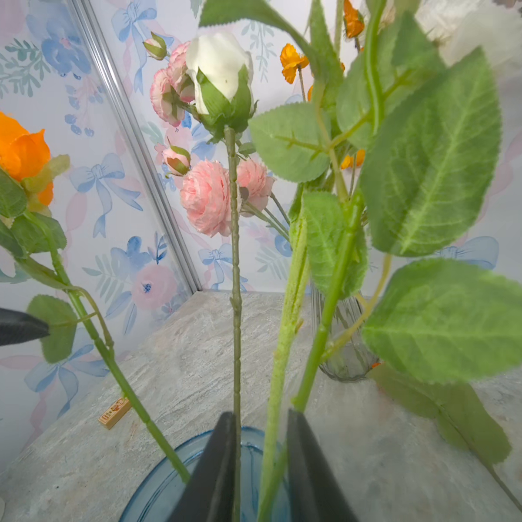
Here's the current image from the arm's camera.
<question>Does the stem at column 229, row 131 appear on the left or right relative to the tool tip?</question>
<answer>Left</answer>
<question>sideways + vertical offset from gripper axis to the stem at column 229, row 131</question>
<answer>Left 2.7 centimetres and up 7.2 centimetres</answer>
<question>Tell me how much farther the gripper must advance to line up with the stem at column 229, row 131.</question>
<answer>~15.9 centimetres</answer>
